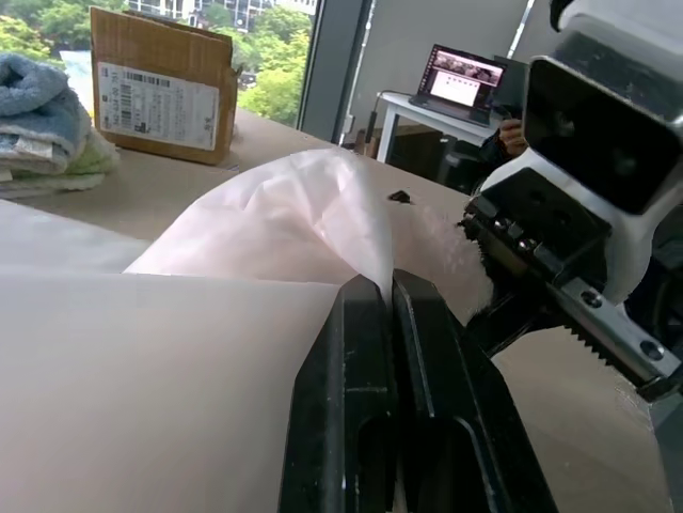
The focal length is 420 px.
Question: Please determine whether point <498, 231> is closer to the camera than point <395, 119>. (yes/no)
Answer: yes

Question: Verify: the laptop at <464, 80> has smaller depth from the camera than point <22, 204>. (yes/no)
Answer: no

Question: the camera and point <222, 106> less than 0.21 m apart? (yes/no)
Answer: no

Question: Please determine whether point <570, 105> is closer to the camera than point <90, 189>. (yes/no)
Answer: yes

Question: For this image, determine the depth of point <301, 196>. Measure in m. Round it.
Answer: 0.12 m

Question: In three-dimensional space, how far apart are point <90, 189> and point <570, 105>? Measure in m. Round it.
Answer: 0.41 m

